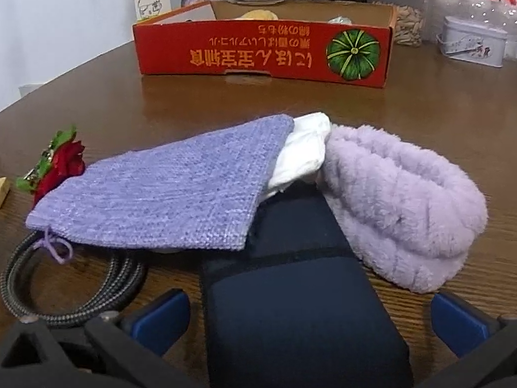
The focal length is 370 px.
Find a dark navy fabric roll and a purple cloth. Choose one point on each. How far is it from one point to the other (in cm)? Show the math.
Dark navy fabric roll: pixel (295, 315), depth ≈ 13.3 cm
Purple cloth: pixel (409, 211), depth ≈ 15.1 cm
Gap in the image plane ≈ 6.0 cm
Depth gap = 15.1 - 13.3 = 1.8 cm
Straight-line distance = √(gap in the image plane² + depth gap²) = √(6.0² + 1.8²) = 6.3 cm
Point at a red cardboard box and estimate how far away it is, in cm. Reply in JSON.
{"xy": [198, 39], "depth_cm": 40.1}
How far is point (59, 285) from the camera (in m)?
0.169
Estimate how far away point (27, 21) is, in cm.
84.3
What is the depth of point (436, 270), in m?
0.161
